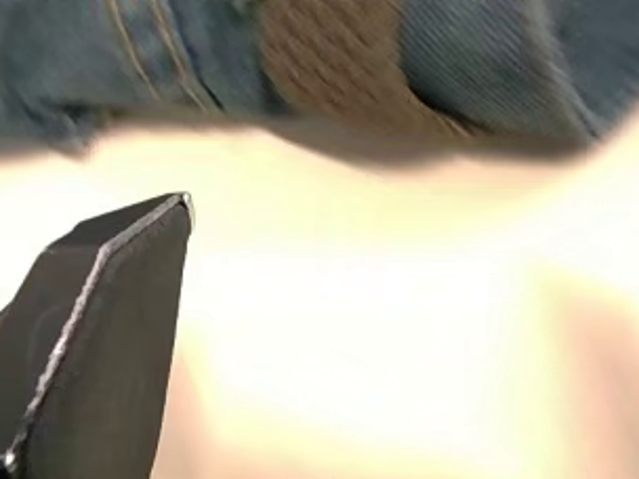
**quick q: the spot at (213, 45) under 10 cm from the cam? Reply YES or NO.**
NO

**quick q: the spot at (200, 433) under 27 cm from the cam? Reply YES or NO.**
YES

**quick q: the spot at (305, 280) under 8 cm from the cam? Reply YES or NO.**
NO

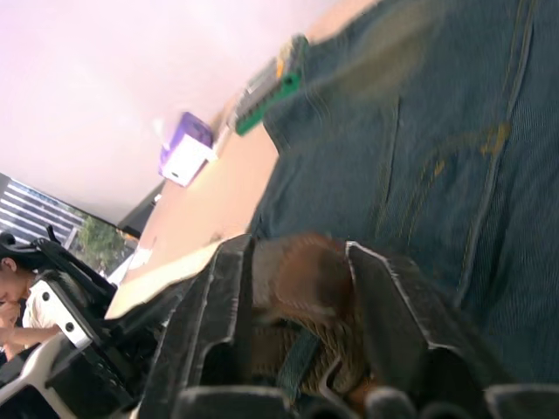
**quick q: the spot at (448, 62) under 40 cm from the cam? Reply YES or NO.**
YES

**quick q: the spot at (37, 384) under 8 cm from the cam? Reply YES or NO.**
NO

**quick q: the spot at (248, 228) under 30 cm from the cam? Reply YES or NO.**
NO

